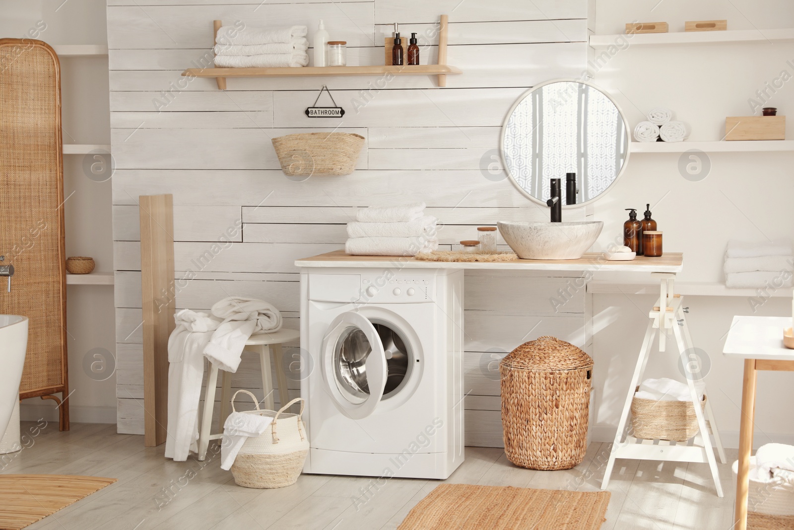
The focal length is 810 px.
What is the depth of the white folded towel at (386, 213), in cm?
328.7
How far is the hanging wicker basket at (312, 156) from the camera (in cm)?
349.6
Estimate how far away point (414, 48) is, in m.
3.518
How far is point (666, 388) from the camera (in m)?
3.254
